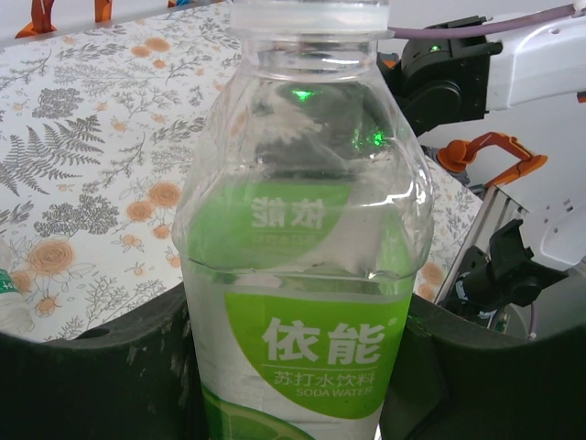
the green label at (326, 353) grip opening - 3.6 cm.
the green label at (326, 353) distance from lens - 8.2 cm.
